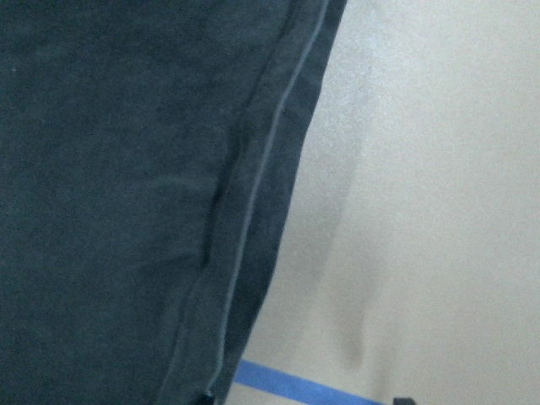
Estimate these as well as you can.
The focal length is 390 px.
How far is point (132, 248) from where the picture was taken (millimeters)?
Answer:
150 mm
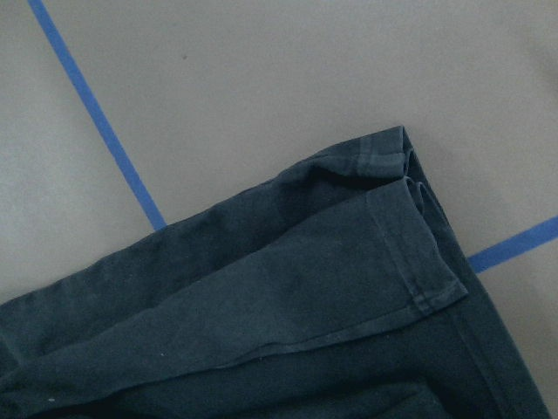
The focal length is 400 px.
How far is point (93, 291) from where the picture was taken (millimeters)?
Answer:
274 mm
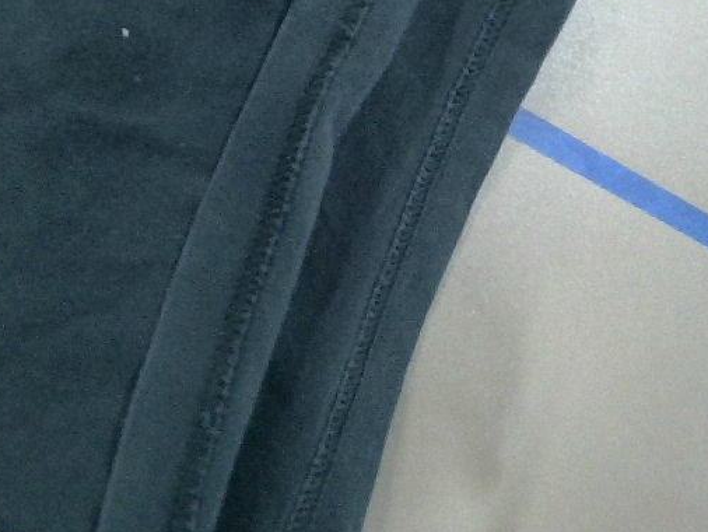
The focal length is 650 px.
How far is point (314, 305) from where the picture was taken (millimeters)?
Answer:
170 mm
